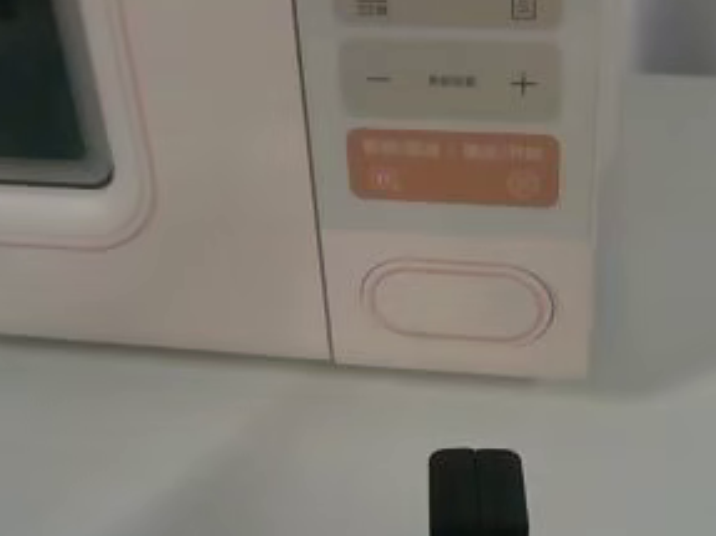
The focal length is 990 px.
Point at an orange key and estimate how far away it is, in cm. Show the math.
Location: (457, 170)
Edges: (346, 164), (558, 171)
Span in the image = √((558 - 346)² + (171 - 164)²) = 212 px
Real span ≈ 5.9 cm
Distance from the camera = focal length · real span / span in the image = 990 · 5.9 / 212 = 27.6 cm
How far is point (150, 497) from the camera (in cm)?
28.7
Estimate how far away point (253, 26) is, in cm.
26.2
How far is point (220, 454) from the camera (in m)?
0.300
